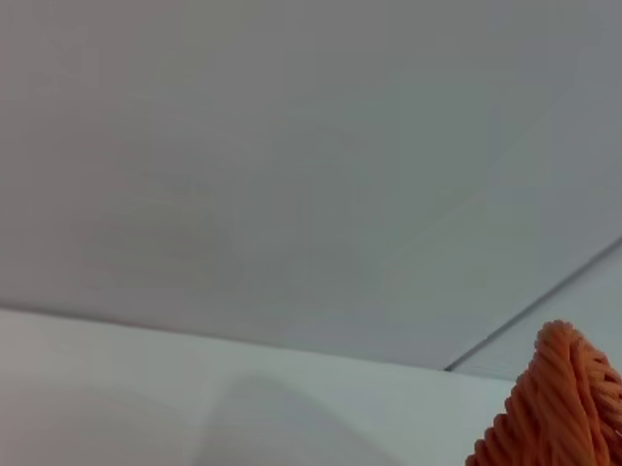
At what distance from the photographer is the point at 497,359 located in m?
0.489

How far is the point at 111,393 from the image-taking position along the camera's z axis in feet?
1.090

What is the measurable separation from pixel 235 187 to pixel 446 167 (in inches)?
3.01

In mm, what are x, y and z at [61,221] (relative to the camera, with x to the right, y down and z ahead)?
(-76, -3, 303)

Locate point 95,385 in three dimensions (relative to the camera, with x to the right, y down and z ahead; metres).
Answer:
(-0.072, 0.052, 0.331)

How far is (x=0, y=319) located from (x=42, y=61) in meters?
0.106

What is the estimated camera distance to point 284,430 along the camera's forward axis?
1.235ft

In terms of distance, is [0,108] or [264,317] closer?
[0,108]

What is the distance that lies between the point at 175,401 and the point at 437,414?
15.0cm

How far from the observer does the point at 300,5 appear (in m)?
0.258

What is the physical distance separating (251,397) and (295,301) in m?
0.041

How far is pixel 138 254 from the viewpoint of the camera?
32.9 centimetres

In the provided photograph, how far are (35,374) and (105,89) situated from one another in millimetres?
105

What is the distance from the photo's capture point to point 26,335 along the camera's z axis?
1.063ft

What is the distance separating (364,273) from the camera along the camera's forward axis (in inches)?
15.03

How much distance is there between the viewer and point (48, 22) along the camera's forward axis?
0.794ft

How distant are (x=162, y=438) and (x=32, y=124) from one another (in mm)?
123

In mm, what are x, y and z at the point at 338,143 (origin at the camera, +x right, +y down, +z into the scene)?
(9, -29, 310)

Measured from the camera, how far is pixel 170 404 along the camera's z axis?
0.346 metres

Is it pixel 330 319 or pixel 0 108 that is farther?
pixel 330 319
